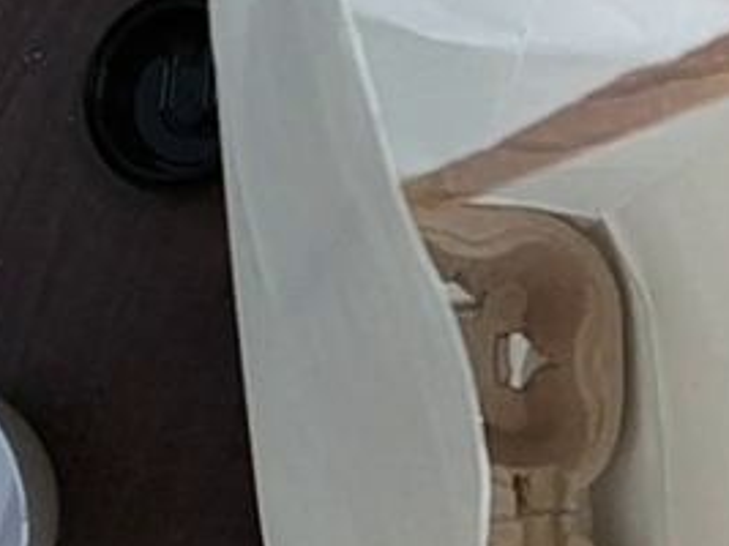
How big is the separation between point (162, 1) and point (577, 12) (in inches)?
10.38

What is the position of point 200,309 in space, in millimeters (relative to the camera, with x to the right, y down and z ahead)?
(-70, 16, 391)

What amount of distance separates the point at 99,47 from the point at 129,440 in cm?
17.3

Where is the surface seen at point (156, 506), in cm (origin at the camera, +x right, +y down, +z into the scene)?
(-9.1, 10.2, 38.7)

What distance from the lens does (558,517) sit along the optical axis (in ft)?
0.969

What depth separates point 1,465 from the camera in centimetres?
38.8

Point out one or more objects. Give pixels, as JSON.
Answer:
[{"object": "cup carrier", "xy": [541, 490]}]

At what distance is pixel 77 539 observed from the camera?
0.394m

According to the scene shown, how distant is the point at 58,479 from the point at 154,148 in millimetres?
155

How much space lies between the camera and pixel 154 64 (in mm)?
400

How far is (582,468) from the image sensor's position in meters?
0.291

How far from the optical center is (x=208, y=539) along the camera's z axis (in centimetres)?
38.0

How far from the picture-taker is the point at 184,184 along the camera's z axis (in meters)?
0.382

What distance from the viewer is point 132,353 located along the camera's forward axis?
397mm
